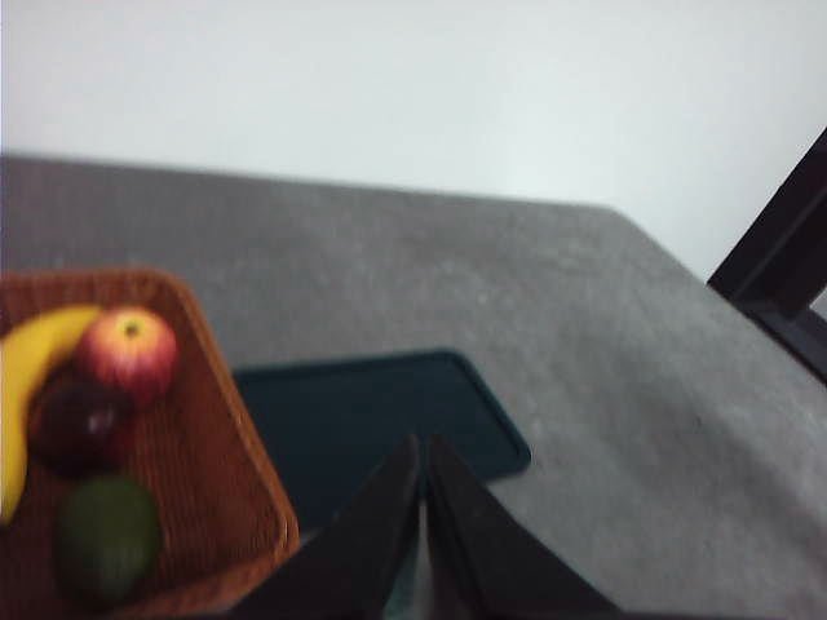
Q: How far do the fingertips need to slide left or right to match up with the woven wicker basket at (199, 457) (meters)? No need to be exact.
A: Estimate: 0.16m left.
Q: Looking at this frame, how far are the fingertips from the banana (meters)? No need to be exact.
A: Around 0.40m to the banana.
Q: my fingertips and the avocado: how far apart (meters)? No need to be exact.
A: The gap is 0.29m.
Q: In this picture, how far from the camera is the woven wicker basket (meters)? No need to be exact.
A: Depth: 0.42m.
